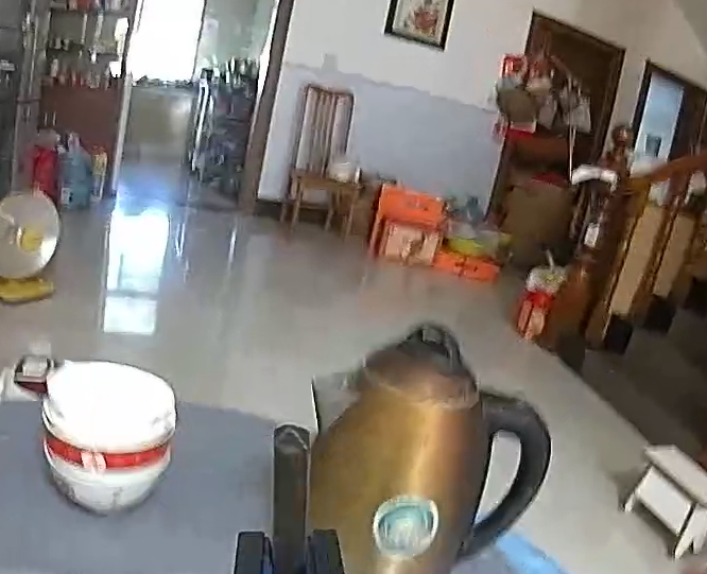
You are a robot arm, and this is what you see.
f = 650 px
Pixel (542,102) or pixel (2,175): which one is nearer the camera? pixel (2,175)
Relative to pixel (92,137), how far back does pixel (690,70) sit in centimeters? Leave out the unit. 97
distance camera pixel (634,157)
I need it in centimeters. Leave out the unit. 305
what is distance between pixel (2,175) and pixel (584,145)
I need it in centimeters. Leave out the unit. 430
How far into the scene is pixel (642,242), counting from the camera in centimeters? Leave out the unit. 303
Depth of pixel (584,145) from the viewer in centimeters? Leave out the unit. 511
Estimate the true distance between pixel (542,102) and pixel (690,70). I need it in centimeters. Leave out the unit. 161
